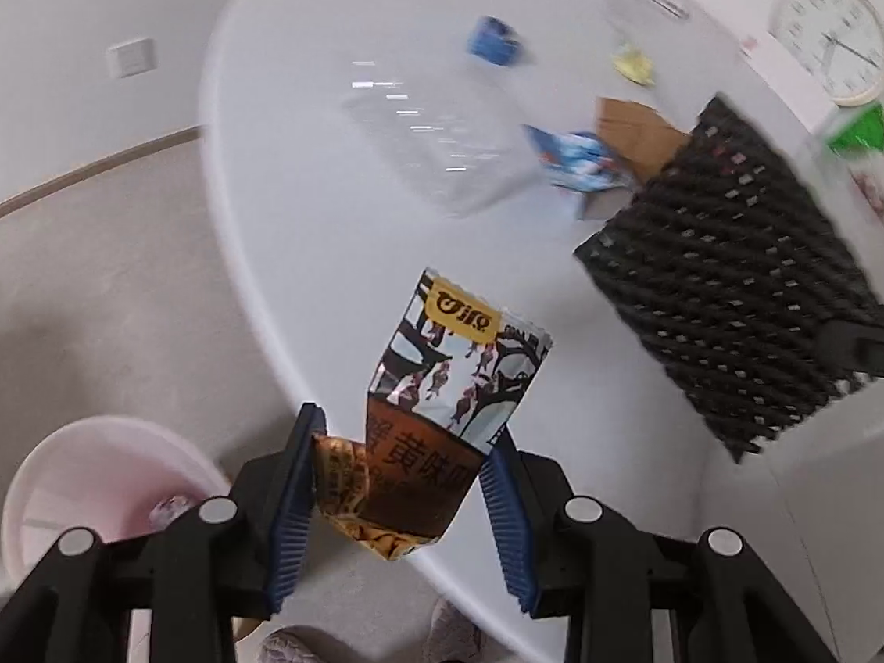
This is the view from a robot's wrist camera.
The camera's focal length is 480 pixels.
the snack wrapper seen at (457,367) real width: 2.9 centimeters
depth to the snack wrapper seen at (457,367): 9.7 centimeters
